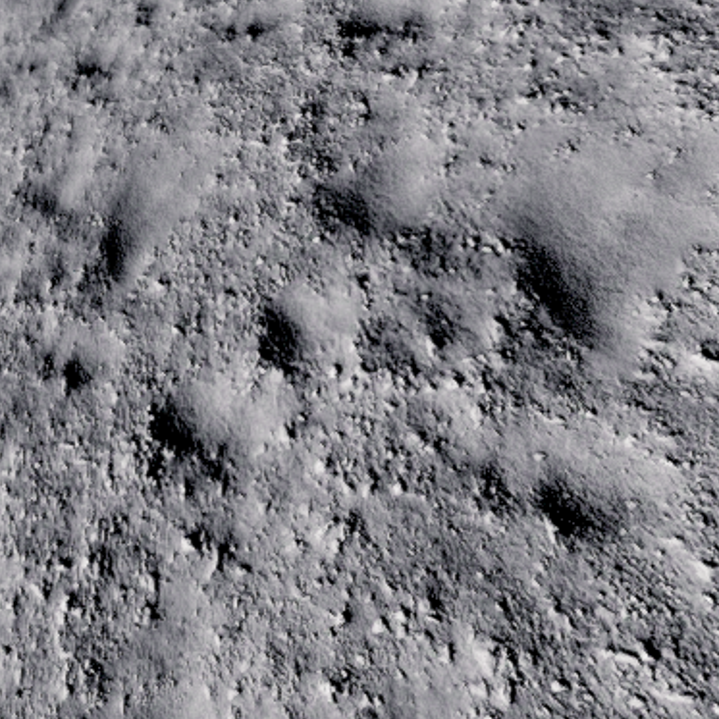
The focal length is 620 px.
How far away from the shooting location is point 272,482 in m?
3.99

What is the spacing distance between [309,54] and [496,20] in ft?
5.99

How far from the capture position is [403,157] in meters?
4.82

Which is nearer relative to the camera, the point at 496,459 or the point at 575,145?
the point at 496,459

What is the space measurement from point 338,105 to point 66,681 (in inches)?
193

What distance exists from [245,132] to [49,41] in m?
5.12

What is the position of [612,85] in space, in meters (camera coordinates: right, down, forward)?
(1.73, -1.90, 4.34)

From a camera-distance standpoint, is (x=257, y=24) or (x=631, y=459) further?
(x=257, y=24)

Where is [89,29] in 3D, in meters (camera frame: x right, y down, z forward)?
(-3.75, -4.57, 8.25)

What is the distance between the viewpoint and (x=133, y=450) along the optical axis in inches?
180

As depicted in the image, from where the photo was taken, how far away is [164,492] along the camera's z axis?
430 centimetres

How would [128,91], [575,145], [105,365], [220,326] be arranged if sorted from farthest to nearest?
[128,91]
[105,365]
[220,326]
[575,145]

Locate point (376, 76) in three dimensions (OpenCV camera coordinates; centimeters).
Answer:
(14, -249, 538)

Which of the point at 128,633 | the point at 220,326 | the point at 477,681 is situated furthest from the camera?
the point at 220,326

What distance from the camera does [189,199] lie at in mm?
5663

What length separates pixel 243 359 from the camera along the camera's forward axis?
14.9 feet

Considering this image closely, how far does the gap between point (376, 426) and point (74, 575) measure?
244 cm

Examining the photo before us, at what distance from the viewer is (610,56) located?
446 cm

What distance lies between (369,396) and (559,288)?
4.43 ft

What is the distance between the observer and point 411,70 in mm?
5233

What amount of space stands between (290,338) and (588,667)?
270cm

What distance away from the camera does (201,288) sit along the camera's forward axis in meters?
5.07

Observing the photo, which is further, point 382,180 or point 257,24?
point 257,24
